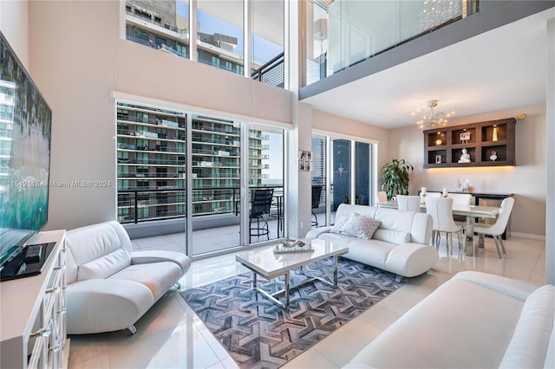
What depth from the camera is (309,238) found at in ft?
11.9

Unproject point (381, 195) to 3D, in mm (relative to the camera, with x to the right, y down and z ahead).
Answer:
(2459, 255, 5648)

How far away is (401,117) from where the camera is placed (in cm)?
582

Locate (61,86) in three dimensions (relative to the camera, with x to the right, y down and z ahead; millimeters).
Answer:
(-2430, -1105, 2695)

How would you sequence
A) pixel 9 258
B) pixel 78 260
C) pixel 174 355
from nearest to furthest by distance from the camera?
pixel 9 258 → pixel 174 355 → pixel 78 260

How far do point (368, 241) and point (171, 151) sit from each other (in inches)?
127

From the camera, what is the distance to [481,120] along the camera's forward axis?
5535mm

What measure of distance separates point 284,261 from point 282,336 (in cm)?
69

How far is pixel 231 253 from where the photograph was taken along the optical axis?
414 cm

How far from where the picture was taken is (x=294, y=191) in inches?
191

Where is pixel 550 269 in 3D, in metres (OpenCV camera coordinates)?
(2.75, 0.86, 2.42)

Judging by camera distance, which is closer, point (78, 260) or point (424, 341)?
point (424, 341)

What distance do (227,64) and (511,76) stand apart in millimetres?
4419

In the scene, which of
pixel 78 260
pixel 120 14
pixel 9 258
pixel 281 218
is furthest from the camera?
pixel 281 218

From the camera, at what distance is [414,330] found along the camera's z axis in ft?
4.34

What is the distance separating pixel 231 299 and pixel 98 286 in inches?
48.3

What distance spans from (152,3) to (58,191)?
2.97 m

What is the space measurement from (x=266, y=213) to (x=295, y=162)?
1171 mm

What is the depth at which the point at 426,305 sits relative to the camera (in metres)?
1.58

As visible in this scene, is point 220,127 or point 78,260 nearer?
point 78,260

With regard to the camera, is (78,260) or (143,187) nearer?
(78,260)

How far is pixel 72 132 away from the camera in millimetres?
2756

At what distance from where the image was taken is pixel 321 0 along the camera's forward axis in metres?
4.79
